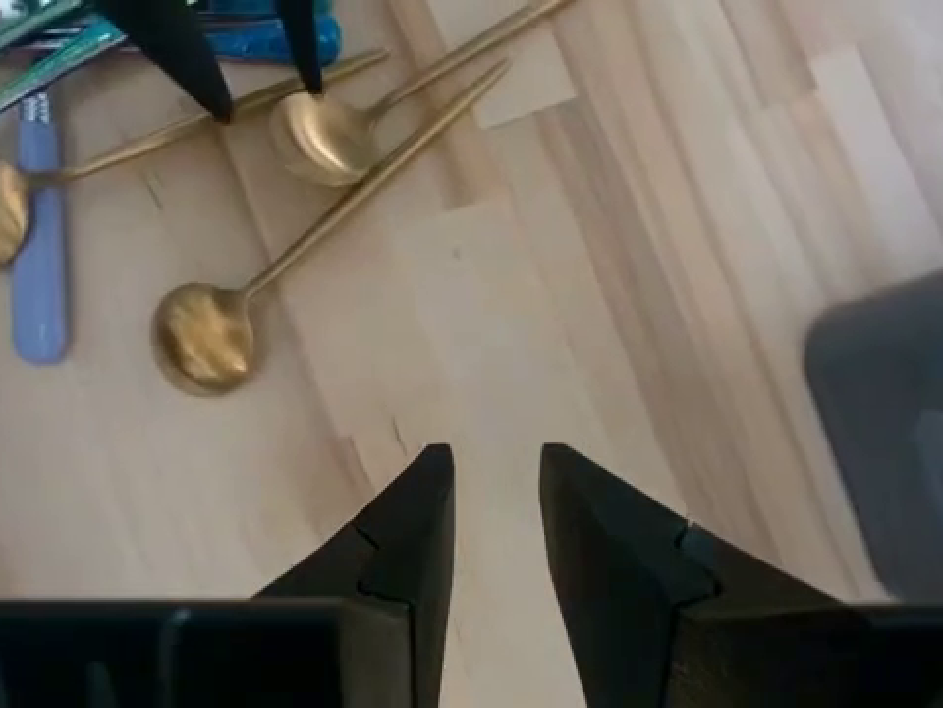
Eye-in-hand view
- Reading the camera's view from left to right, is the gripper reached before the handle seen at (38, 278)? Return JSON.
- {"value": "no"}
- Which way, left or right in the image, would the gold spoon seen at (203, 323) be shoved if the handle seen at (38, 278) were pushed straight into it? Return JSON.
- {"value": "right"}
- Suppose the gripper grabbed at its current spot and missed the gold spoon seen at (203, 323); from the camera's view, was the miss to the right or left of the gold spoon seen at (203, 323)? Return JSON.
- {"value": "right"}
